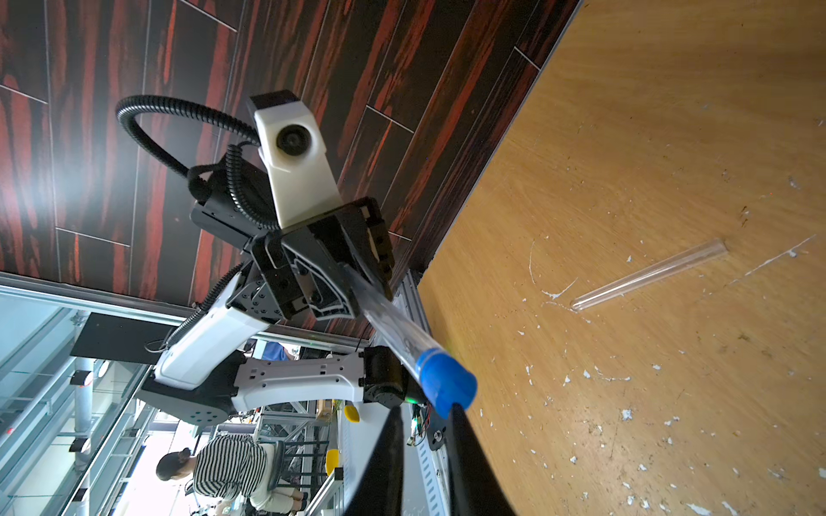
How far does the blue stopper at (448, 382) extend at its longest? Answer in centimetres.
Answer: 2.7
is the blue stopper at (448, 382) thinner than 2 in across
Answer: Yes.
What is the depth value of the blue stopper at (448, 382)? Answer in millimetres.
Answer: 112
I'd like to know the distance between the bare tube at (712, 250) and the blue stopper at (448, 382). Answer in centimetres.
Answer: 30.1
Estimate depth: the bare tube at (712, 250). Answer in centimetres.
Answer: 26.3
